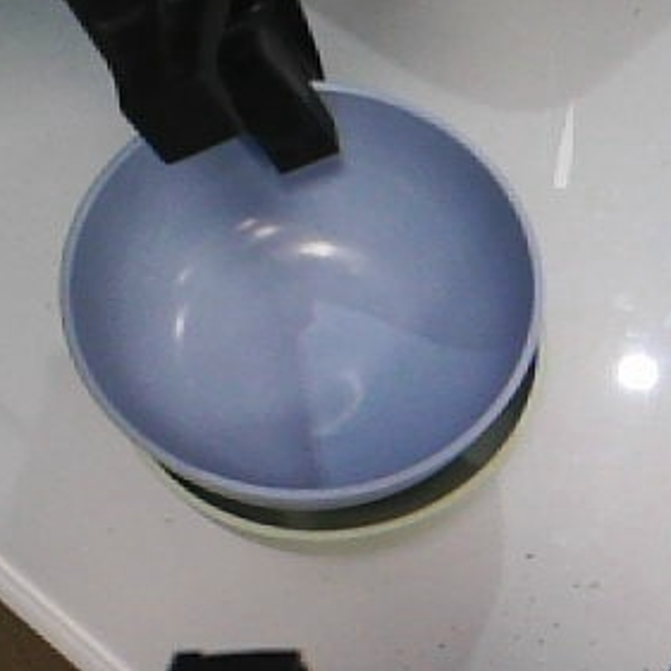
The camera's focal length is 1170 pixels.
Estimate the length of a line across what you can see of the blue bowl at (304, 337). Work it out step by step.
Real size ≈ 13.6 cm
Edges: (79, 372), (531, 240)
Apparent size = √((531 − 79)² + (372 − 240)²) = 471 px
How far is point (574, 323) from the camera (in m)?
0.442
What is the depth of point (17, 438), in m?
0.415
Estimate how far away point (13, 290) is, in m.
0.445
